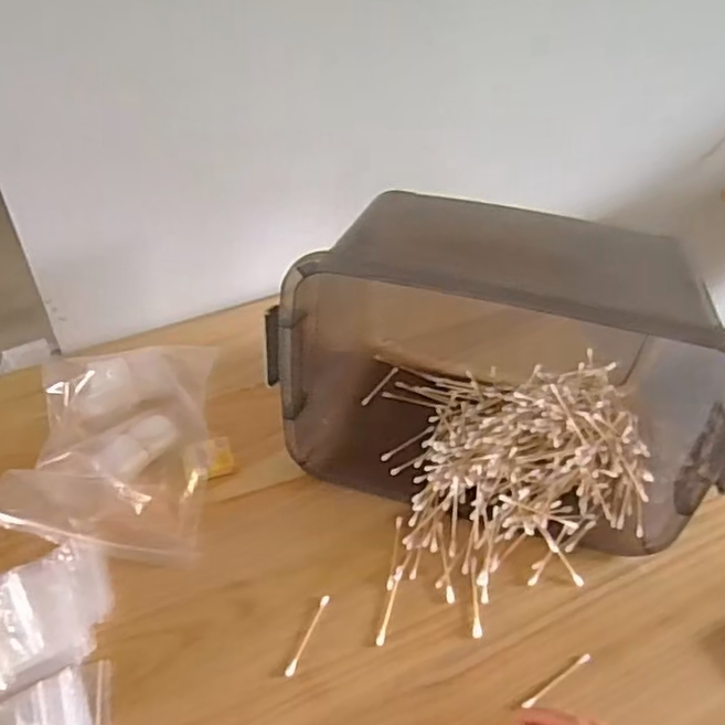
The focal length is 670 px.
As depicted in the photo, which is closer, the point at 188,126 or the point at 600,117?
the point at 188,126

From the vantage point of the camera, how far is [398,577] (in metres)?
0.59

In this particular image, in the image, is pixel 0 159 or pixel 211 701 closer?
pixel 211 701

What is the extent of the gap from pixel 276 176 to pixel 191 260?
0.15 m

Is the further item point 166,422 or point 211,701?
point 166,422

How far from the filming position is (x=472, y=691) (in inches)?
20.96

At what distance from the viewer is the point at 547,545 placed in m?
0.61

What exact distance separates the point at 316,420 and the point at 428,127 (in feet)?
1.40

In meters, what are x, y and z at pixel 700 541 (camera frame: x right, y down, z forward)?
(0.320, 0.169, 0.634)

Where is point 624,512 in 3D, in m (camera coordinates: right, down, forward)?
(0.246, 0.141, 0.629)

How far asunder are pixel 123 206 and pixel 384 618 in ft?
1.70

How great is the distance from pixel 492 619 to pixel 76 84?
2.093 feet

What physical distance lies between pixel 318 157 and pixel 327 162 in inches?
0.52

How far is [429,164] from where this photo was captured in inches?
34.86

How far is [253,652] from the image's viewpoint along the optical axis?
1.822 ft

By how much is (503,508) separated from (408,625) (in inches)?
5.42

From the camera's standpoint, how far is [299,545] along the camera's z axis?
0.61m

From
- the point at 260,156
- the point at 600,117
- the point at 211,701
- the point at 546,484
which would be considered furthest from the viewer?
the point at 600,117

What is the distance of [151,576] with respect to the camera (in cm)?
58.5

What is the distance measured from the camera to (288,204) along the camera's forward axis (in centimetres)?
86.4

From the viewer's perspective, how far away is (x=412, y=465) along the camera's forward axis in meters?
0.67

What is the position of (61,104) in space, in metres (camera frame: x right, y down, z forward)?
(-0.296, -0.254, 0.663)

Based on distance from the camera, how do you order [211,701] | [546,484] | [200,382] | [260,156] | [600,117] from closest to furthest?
[211,701], [546,484], [200,382], [260,156], [600,117]
